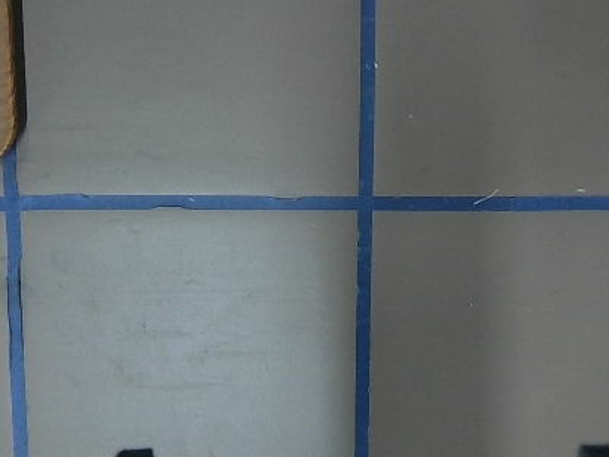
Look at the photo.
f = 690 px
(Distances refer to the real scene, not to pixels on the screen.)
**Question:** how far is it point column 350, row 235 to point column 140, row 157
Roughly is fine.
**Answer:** 0.15 metres

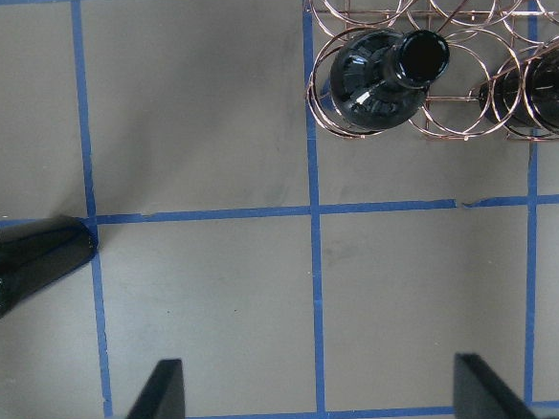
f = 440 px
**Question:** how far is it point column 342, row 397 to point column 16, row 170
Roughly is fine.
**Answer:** 0.44 metres

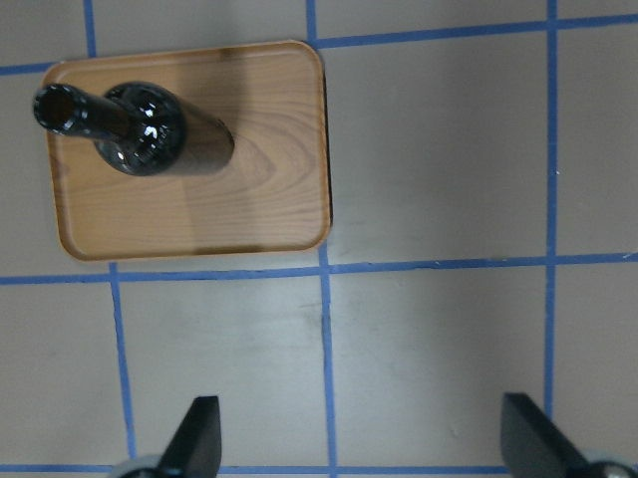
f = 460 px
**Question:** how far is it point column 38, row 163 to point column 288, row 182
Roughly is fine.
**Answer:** 0.29 metres

